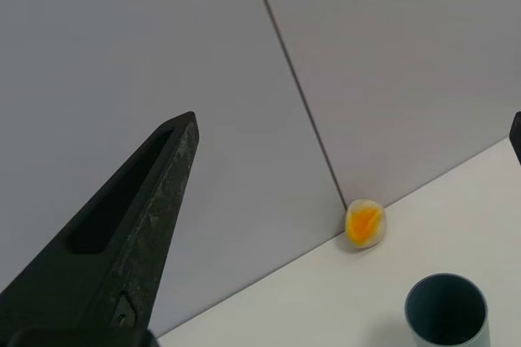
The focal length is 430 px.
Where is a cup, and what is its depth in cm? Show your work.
Pixel: (445, 308)
Edge pixels: (406, 318), (487, 318)
Size in the image = 487 - 406 = 81 px
Real size ≈ 7.4 cm
Distance from the camera = focal length · real size / size in the image = 430 · 7.4 / 81 = 39.3 cm
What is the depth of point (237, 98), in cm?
46.7
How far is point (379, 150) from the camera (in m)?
0.586
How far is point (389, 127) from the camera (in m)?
0.571
